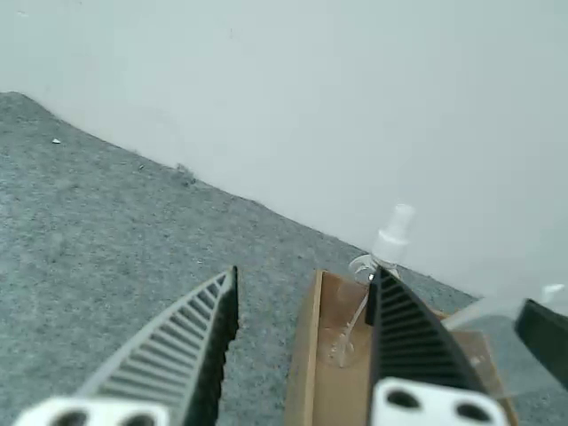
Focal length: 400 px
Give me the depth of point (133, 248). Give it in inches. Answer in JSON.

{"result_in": 16.0}

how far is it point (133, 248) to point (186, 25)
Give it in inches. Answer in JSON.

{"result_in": 9.5}

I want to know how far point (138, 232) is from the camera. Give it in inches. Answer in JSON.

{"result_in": 16.7}

